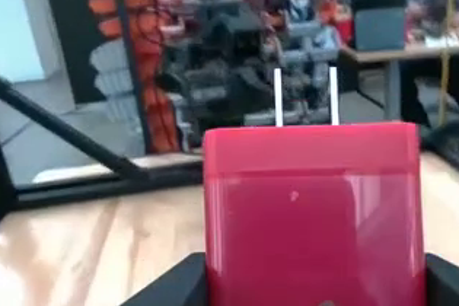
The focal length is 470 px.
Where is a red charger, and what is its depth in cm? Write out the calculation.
Position in the image: (315, 261)
Edges: (206, 265), (424, 258)
Size in pixels = sqrt((424 - 206)^2 + (265 - 258)^2) = 218 px
Real size: about 4.3 cm
Depth = focal length * real size / size in pixels = 470 * 4.3 / 218 = 9.3 cm
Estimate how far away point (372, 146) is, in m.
0.093
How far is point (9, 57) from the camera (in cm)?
489.5
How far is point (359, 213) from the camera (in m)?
0.093
